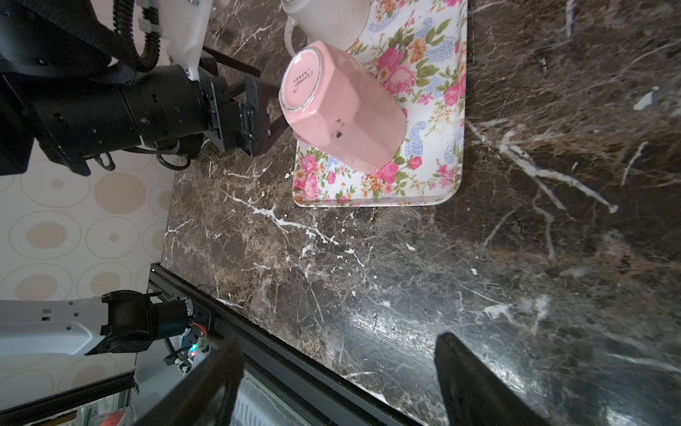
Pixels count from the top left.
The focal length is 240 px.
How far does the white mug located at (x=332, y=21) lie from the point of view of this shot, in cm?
28.1 cm.
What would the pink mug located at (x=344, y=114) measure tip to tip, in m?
0.126 m.
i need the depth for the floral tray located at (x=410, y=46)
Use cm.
26.0 cm.
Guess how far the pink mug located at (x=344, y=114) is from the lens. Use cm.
18.6 cm.
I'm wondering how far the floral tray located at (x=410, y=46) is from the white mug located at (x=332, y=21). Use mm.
98 mm.
